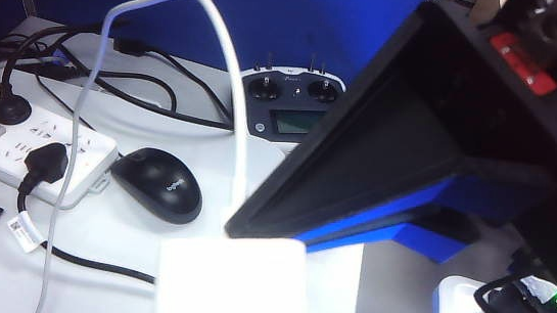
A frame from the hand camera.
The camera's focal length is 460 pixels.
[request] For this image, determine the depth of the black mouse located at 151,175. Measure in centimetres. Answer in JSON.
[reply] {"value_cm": 47.6}
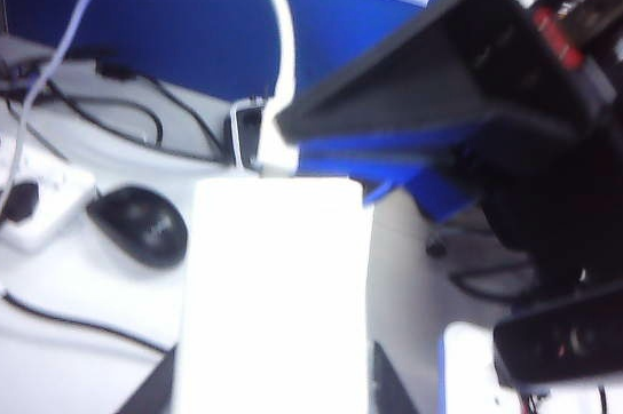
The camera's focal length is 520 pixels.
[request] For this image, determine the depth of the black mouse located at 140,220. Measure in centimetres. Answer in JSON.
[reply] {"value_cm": 48.4}
